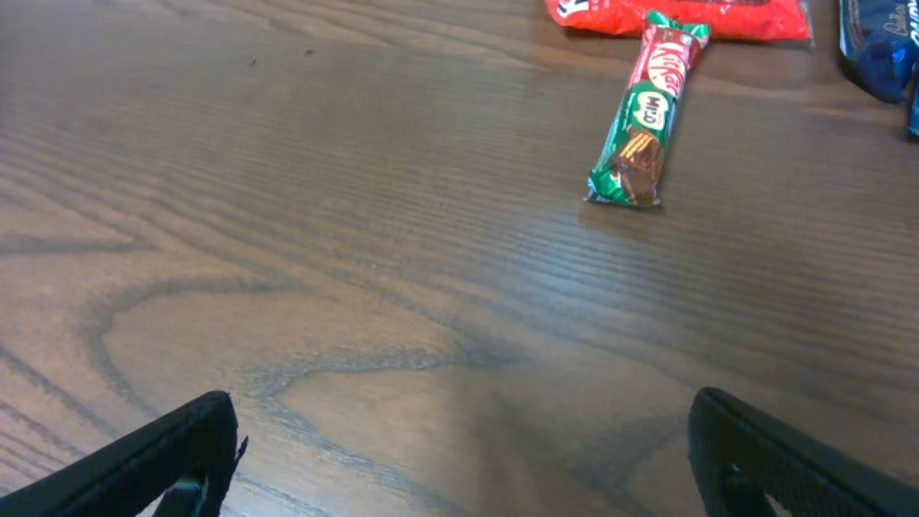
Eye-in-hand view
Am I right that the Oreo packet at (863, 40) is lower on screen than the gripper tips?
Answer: No.
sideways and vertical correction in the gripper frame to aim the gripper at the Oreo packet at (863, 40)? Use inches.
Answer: Right: 8.5 in, then up: 2.9 in.
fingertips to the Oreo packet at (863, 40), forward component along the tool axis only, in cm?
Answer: 20.1 cm.
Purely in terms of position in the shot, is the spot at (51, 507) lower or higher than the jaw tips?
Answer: Lower.
